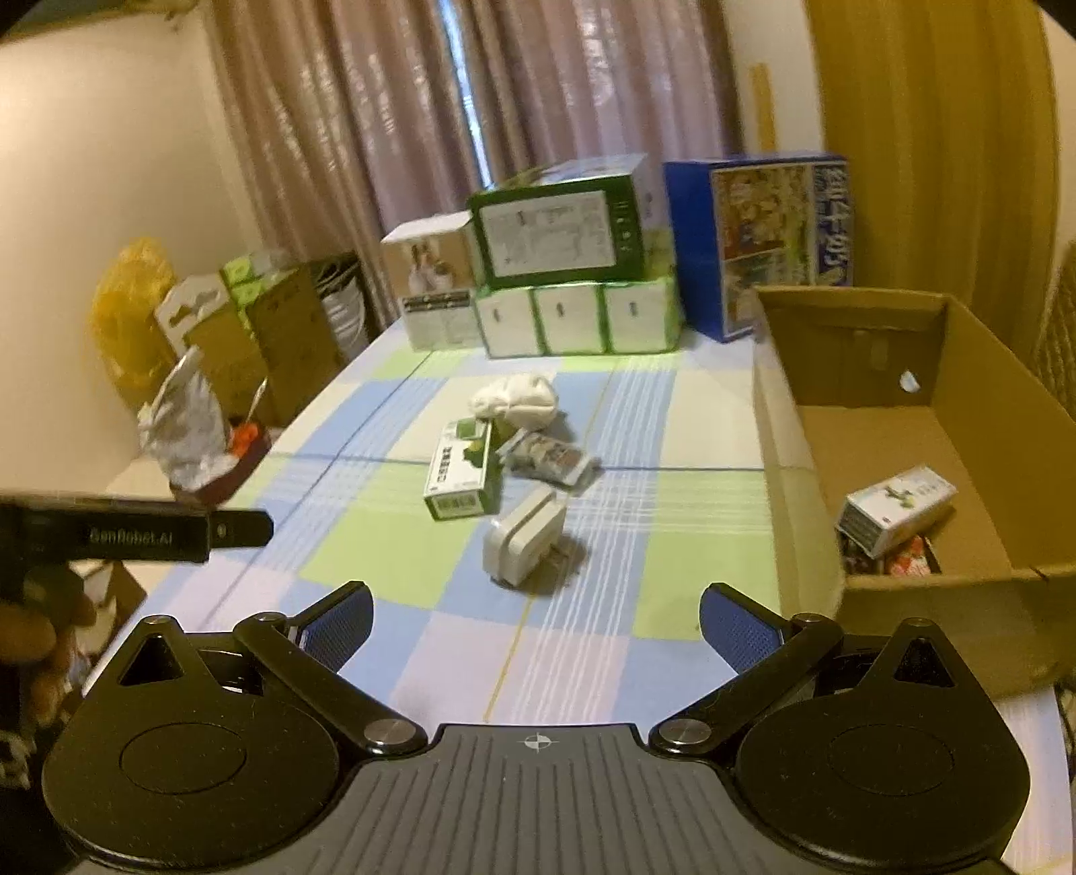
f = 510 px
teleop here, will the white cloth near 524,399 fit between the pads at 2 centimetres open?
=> No.
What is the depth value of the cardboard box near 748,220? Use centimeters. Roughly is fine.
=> ~51 centimetres.
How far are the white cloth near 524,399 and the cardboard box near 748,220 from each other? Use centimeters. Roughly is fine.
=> ~35 centimetres.
